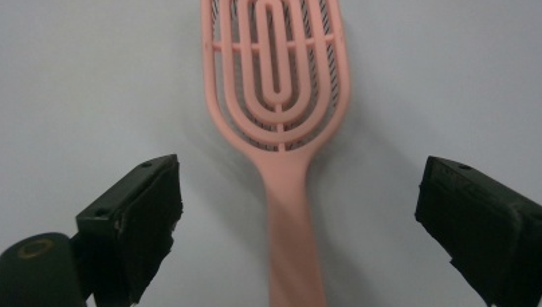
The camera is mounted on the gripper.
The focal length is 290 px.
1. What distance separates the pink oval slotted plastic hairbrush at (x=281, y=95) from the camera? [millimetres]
Roughly 146 mm.
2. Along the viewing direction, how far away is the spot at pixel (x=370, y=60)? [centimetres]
Roughly 18.6 cm.
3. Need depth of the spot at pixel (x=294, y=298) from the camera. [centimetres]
Roughly 13.2 cm.
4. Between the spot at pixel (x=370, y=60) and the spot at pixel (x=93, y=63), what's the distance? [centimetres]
Roughly 17.3 cm.
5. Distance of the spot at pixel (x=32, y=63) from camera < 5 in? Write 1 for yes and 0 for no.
0
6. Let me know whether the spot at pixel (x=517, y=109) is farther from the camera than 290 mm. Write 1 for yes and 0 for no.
0
